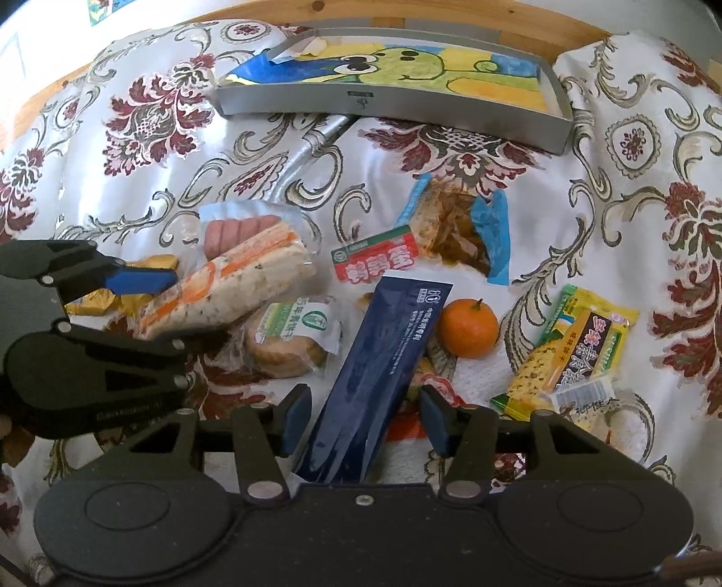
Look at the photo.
Measured from the camera, the point at (452,519) is 4.8 centimeters away.
The distance between the camera and the point at (361,230) comes out to 24.7 centimeters.
Out of the point at (534,400) and the point at (627,230), the one further from the camera is the point at (627,230).
The point at (631,330) sits 16.8 centimeters from the camera.
The point at (300,332) sits 18.4 centimeters from the camera.
The camera is separated from the point at (351,306) by 22.6 centimeters.
As the crow flies, the point at (534,400) to the point at (452,519) is 12.6 centimeters.
